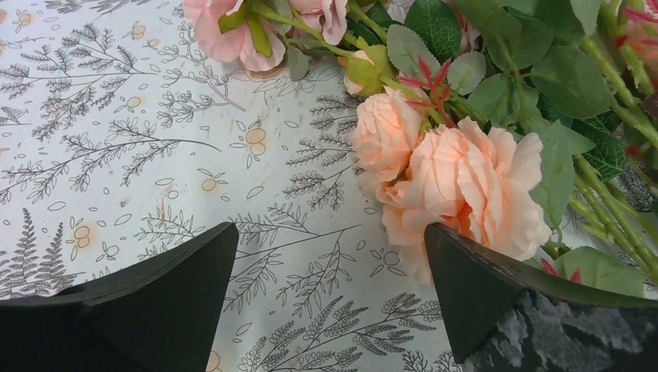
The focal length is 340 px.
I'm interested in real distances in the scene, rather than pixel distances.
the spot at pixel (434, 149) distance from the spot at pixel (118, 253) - 18 cm
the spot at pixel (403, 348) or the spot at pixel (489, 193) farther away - The spot at pixel (403, 348)
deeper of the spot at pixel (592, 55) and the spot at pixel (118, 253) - The spot at pixel (118, 253)
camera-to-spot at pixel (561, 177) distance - 14 cm
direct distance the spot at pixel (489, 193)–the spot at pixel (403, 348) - 9 cm
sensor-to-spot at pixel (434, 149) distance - 14 cm
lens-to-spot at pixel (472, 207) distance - 13 cm
